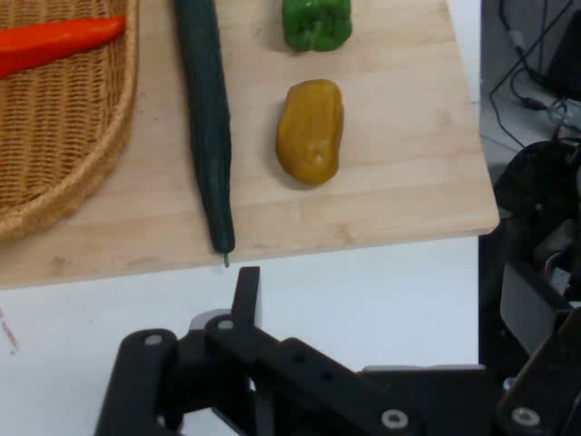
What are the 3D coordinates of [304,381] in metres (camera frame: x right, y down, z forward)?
(0.003, 0.032, 0.107)

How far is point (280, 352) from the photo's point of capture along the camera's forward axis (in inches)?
4.65

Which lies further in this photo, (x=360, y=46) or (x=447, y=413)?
(x=360, y=46)

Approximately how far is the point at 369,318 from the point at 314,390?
0.343 metres

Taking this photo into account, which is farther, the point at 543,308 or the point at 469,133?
the point at 469,133

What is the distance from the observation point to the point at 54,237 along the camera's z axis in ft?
1.520

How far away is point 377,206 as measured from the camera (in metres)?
0.468

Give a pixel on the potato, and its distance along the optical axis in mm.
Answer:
(311, 129), 453 mm

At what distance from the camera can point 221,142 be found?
468 mm

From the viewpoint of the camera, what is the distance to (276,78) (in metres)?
0.515

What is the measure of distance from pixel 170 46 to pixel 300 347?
1.537ft

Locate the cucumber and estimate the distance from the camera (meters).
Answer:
(207, 118), 0.474 meters

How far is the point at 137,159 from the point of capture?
1.601 ft

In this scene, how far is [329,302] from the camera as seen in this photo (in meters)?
0.444

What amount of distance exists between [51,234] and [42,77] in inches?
6.22

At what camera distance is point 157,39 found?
534mm

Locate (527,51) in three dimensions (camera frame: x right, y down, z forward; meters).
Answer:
(0.632, -0.444, 1.480)

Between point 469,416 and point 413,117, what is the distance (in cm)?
42.2

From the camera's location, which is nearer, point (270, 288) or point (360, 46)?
point (270, 288)
